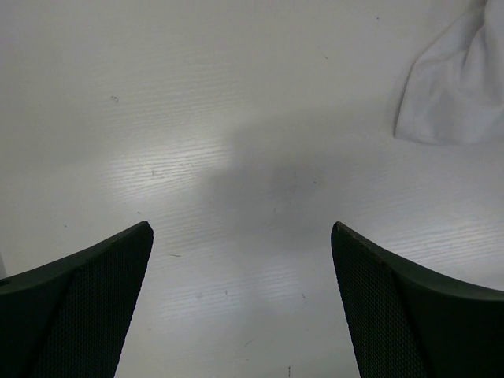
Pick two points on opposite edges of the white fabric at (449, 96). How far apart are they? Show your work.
Physical span ~ 11.7 cm
Opposite edges: (449, 27), (449, 143)
Apparent span = 143 - 27 = 116 px
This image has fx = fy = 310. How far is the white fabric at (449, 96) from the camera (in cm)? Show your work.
Distance from the camera = focal length * physical span / apparent span = 310 * 11.7 / 116 = 31.3 cm
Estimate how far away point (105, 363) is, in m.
0.10
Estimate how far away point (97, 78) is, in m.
0.30
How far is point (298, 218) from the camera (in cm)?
32.8
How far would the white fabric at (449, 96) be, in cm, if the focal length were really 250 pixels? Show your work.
Distance from the camera = focal length * physical span / apparent span = 250 * 11.7 / 116 = 25.2 cm
